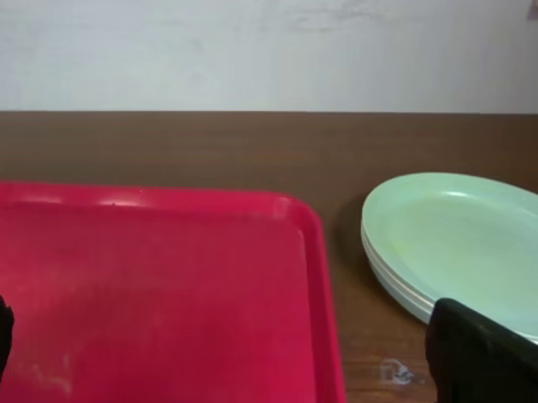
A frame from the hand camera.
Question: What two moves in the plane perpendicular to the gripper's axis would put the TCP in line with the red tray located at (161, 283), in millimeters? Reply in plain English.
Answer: The alignment correction needed for the red tray located at (161, 283) in the tool frame is 43 mm to the left and 157 mm down.

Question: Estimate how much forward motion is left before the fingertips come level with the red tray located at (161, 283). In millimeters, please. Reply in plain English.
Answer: The gripper's remaining advance to be level with the red tray located at (161, 283) is 195 mm.

